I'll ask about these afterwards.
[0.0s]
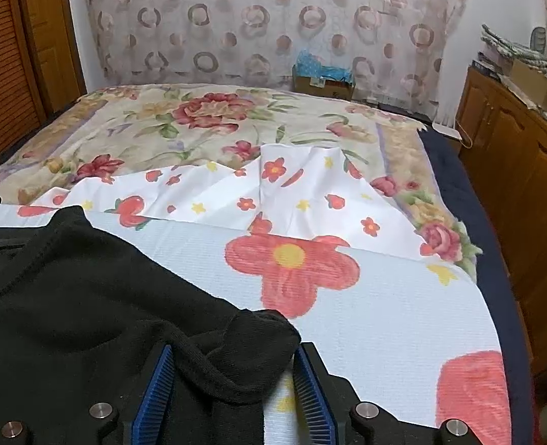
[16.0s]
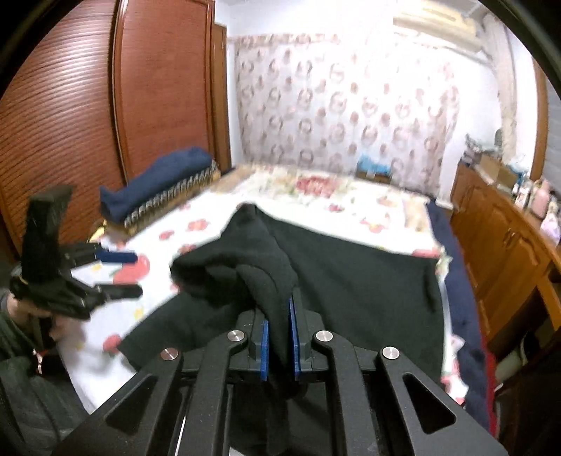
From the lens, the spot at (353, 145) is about 1.86m away.
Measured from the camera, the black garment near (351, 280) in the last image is 0.24m away.
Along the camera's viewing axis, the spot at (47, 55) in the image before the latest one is 1.31m out.
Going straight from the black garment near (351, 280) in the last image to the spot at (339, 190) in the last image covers 1.06m.
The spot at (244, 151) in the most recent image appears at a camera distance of 2.33m.
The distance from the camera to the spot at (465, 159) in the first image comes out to 1.55m.
